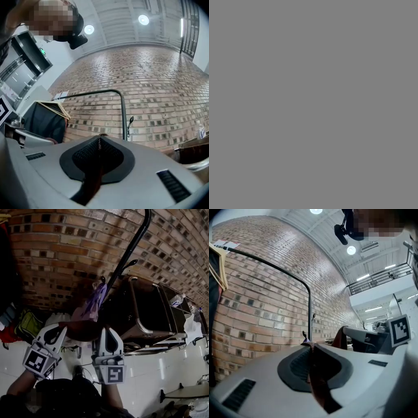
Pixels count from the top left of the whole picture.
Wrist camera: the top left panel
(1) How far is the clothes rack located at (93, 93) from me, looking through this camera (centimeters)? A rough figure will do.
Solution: The depth is 57 centimetres.
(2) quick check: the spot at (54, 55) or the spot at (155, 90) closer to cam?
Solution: That's the spot at (155, 90).
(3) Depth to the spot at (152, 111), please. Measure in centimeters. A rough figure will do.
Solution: I'd say 52 centimetres.
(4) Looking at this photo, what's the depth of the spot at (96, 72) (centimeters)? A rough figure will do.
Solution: Roughly 120 centimetres.
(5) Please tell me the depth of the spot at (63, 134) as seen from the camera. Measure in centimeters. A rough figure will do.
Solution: Looks like 61 centimetres.
